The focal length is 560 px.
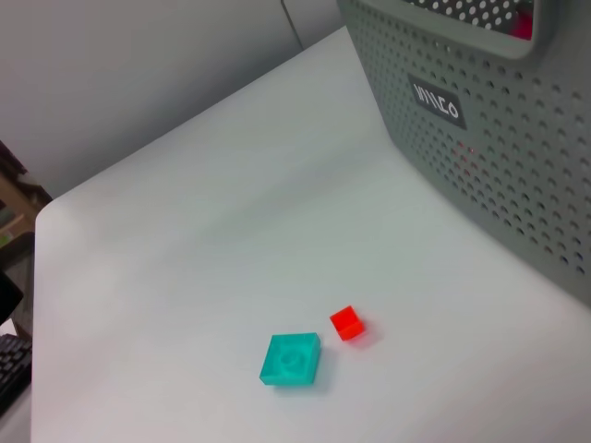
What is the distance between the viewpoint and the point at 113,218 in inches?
23.25

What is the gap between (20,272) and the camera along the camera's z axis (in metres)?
2.201

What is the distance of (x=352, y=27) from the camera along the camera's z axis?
387mm

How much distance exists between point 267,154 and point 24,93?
1.067ft

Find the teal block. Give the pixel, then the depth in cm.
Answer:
[293, 358], 33.8 cm

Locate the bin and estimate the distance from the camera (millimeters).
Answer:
(499,138), 266 millimeters

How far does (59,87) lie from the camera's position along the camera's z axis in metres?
0.674

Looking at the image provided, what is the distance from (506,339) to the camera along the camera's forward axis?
300mm

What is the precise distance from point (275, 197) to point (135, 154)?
0.915ft

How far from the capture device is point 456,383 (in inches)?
11.52

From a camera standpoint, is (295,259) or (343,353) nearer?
(343,353)

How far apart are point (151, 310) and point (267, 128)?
24.1 cm

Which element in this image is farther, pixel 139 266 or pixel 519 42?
pixel 139 266

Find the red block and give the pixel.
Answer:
(348, 321)

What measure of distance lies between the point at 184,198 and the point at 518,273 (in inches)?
13.41

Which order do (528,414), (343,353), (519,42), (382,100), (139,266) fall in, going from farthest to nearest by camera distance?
(139,266), (382,100), (343,353), (528,414), (519,42)

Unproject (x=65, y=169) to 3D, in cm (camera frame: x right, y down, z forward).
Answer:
(-30.4, -7.1, 72.7)

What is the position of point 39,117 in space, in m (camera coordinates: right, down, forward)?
(-0.318, -0.130, 0.685)

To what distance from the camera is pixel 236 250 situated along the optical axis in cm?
45.8

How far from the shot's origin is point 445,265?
0.354m
